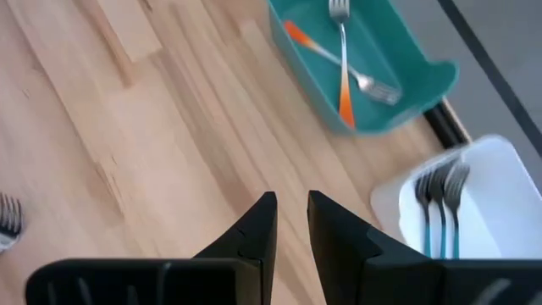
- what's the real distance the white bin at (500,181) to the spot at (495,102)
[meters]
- 1.357 meters
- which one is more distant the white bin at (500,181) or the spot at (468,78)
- The spot at (468,78)
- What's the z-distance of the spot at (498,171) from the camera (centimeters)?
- 29.7 centimeters
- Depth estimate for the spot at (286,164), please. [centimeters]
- 33.7 centimeters
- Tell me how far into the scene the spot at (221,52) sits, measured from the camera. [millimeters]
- 347 millimeters
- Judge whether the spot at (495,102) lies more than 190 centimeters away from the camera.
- No
